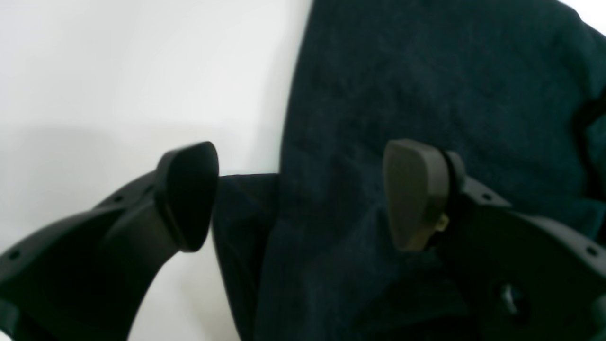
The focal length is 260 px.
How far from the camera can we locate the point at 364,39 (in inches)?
6.54

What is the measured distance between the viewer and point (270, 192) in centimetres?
14.6

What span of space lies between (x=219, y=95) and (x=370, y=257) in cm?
14.4

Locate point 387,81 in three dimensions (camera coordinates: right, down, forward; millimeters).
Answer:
(52, -60, 168)

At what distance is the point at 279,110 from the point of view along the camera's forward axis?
173 millimetres

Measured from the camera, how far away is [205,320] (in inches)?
7.35

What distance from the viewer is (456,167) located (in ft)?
0.24

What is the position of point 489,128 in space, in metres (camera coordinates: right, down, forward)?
(0.124, -0.030, 0.174)

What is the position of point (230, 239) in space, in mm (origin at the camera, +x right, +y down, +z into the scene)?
(-43, 37, 142)

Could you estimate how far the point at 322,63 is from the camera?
0.17 metres

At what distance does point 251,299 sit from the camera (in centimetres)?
14.3

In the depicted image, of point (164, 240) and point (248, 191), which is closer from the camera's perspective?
point (164, 240)

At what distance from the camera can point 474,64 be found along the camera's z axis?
17.2 centimetres

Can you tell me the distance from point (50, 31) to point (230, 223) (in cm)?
18.1

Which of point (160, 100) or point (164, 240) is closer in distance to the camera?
point (164, 240)

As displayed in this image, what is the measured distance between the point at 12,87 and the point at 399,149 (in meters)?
0.25

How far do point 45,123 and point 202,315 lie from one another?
17.3 cm

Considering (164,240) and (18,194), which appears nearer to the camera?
(164,240)

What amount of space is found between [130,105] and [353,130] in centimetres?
14.9

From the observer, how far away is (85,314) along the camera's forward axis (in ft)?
0.19

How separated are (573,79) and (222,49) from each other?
0.783 ft
